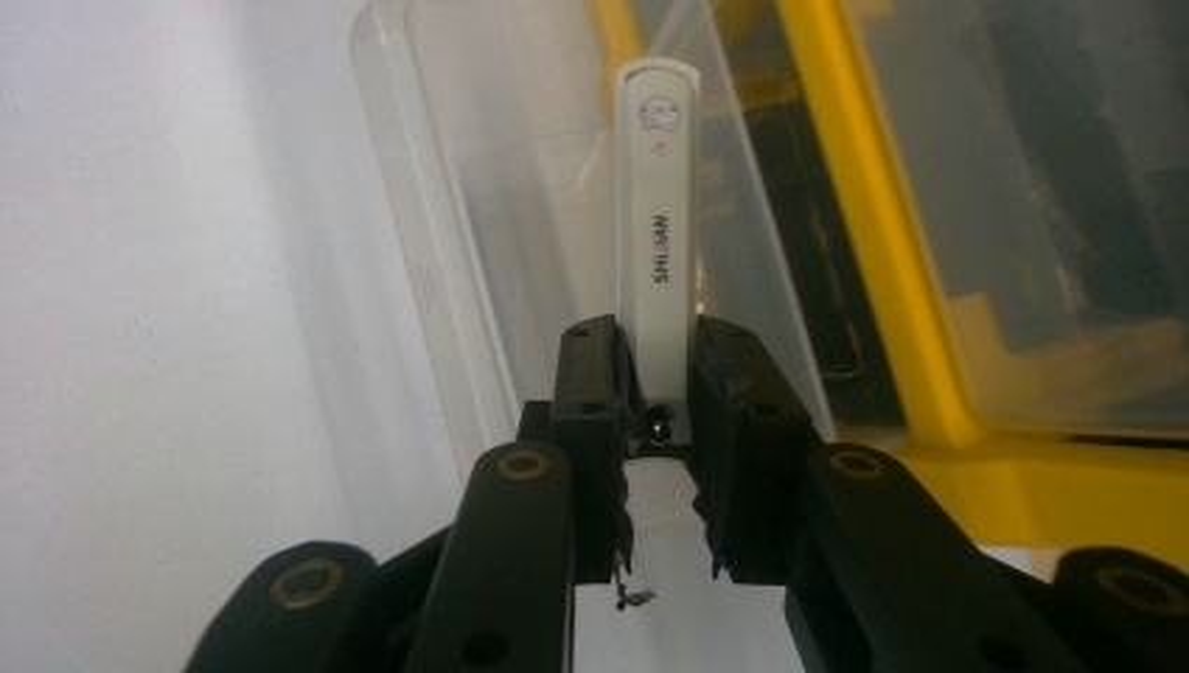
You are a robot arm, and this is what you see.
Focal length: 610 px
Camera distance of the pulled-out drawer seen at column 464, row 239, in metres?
0.119
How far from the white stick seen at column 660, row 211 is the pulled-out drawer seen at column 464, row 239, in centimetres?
4.8
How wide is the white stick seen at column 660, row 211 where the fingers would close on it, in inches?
0.4
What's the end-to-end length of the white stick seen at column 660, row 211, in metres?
0.051
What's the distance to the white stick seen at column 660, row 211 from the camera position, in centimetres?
8.6
